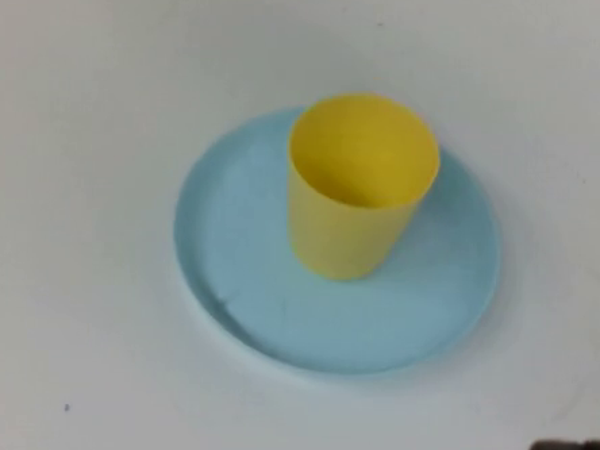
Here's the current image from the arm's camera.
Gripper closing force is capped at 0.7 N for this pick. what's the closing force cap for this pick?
0.7 N

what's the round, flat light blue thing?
a plate

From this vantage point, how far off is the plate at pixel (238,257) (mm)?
454 mm

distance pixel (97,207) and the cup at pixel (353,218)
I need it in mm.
161 mm

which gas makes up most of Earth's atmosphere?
nitrogen

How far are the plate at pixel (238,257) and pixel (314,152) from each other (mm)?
73 mm

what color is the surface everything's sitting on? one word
White

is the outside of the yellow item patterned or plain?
It's plain, with no visible pattern on it.

